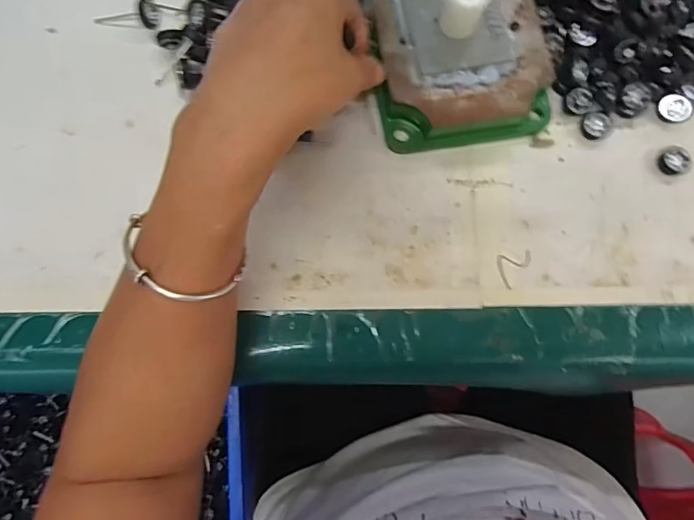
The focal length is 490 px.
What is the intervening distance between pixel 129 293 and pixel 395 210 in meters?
0.175

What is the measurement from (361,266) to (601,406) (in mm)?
403

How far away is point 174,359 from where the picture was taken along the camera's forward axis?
253 mm

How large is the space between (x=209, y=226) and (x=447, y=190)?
0.178 meters

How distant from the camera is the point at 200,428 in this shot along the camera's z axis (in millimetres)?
278

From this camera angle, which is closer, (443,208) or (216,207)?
(216,207)

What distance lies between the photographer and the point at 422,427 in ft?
1.606

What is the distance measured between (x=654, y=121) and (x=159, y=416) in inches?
14.57

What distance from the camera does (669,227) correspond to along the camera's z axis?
1.114ft

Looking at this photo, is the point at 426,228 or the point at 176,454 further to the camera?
the point at 426,228

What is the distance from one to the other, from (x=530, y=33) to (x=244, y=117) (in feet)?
0.727

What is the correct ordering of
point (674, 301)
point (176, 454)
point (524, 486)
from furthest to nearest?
point (524, 486) → point (674, 301) → point (176, 454)

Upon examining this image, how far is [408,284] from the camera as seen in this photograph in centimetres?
32.7

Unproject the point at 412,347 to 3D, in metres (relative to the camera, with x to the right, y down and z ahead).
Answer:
(0.042, 0.054, 0.326)

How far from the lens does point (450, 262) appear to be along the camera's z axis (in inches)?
13.04

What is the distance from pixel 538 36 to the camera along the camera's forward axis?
321mm

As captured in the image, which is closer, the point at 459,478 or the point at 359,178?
the point at 359,178

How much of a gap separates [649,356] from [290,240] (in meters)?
0.247

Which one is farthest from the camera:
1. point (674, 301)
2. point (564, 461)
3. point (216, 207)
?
point (564, 461)

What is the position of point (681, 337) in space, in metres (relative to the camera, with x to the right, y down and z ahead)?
(0.217, 0.048, 0.331)

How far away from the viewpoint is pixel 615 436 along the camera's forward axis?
0.570 m

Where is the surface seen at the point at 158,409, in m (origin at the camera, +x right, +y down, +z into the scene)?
(-0.095, 0.074, 0.254)

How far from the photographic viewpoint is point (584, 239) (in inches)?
13.22
